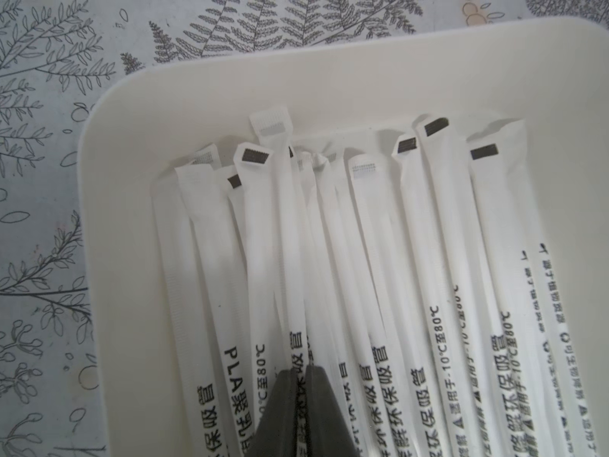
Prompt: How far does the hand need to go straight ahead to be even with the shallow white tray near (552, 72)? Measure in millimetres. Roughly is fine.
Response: 56 mm

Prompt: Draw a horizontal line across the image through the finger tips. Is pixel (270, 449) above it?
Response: No

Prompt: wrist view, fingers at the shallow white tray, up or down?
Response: Up

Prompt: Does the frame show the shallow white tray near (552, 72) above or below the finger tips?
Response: Above

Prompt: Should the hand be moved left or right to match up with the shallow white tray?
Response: Right

